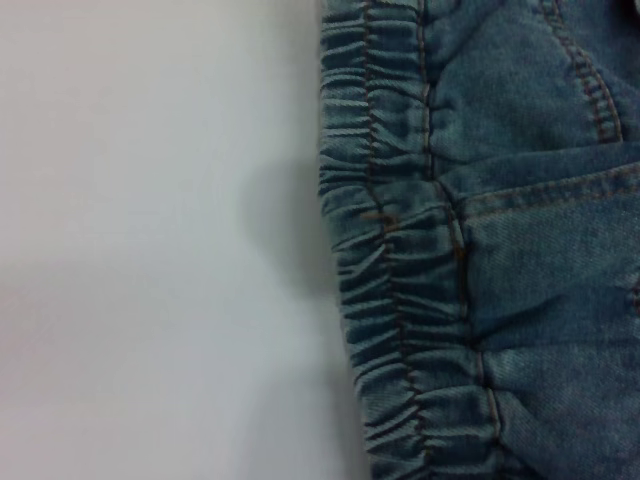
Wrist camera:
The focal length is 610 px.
### Of the point at (x=63, y=421) and the point at (x=172, y=67), which lies nearer to the camera? Reply in plain English.
The nearer one is the point at (x=63, y=421).

### So how far away from us is the point at (x=499, y=153) in this picture? Reply in plain English.
Estimated at 24 cm.

### What's the camera's distance to the waist located at (x=384, y=299)? Reply in plain English.
It's about 21 cm away.

### Is the point at (x=228, y=136) at less than 10 cm from the camera? Yes or no?
No

### At what distance from the camera does the point at (x=589, y=239) appear? Reply in plain English.
Roughly 21 cm.

